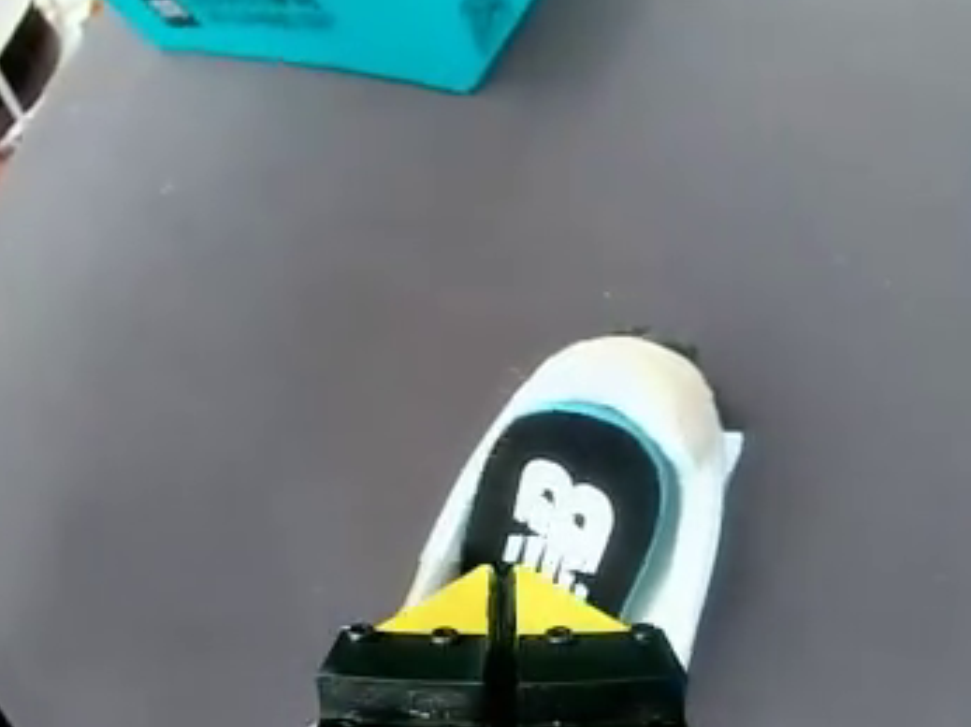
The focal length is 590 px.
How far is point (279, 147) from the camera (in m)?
0.356
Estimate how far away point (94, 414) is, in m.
0.354
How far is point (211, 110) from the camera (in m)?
0.387
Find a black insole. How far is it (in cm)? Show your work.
Location: (565, 506)
Opposite edges: (484, 478), (655, 532)
Apparent size = sqrt((655 - 484)**2 + (532 - 478)**2) = 179 px
Actual size ~ 5.5 cm
Depth = focal length * actual size / apparent size = 590 * 5.5 / 179 = 18.1 cm
